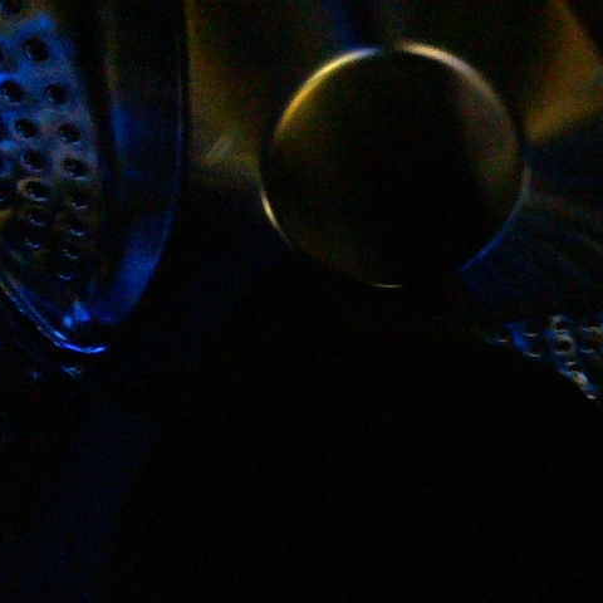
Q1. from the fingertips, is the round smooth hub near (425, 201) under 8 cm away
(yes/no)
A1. no

